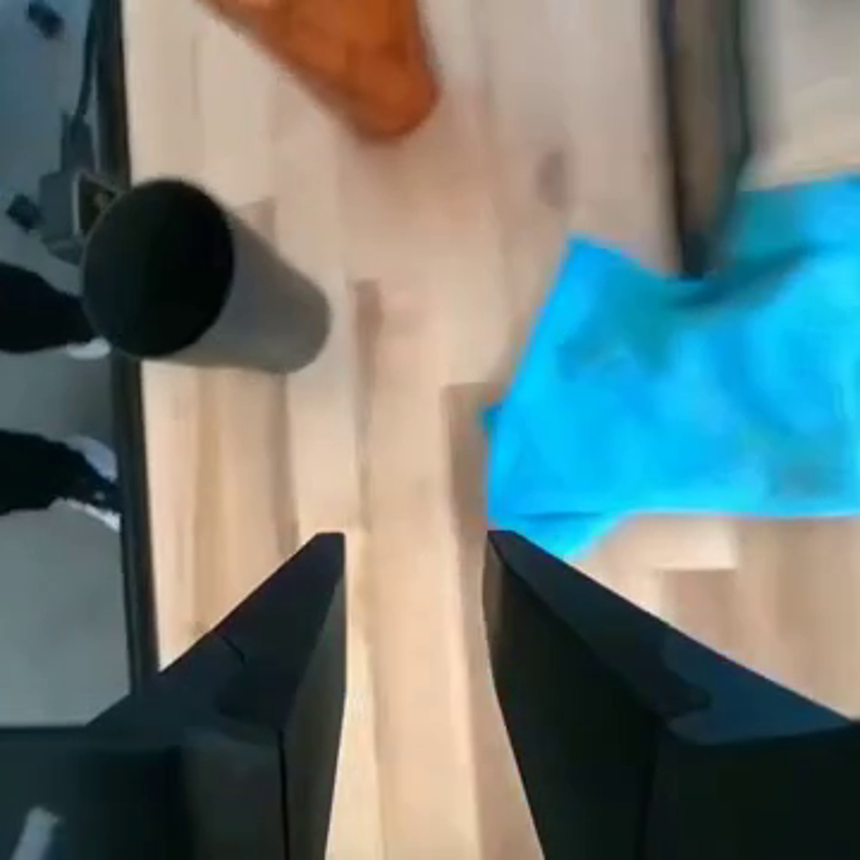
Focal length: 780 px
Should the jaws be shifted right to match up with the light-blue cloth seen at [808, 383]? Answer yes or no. yes
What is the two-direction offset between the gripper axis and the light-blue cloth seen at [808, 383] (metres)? 0.184 metres right, 0.040 metres down
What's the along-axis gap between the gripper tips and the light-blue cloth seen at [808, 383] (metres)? about 0.219 metres
